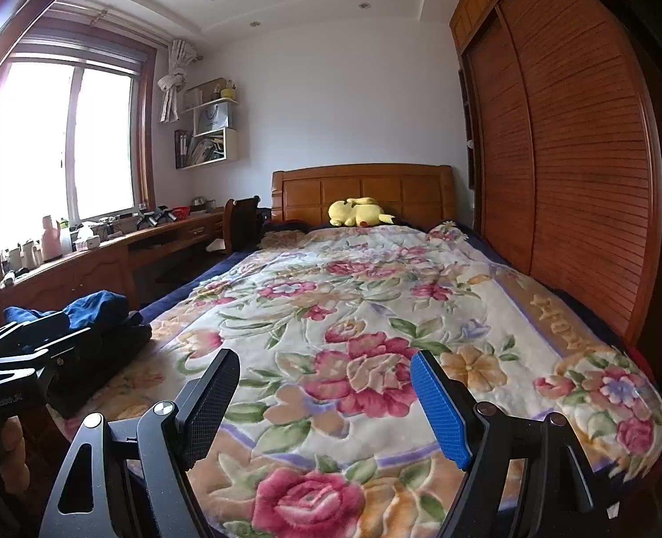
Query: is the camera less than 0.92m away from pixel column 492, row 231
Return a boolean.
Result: false
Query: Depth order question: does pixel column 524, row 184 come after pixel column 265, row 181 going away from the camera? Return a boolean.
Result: false
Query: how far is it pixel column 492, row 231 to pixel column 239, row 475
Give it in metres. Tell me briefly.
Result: I'd say 1.42m.
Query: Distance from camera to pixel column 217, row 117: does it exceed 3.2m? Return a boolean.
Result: false
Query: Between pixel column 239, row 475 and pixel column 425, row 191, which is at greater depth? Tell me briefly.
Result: I'd go with pixel column 425, row 191.
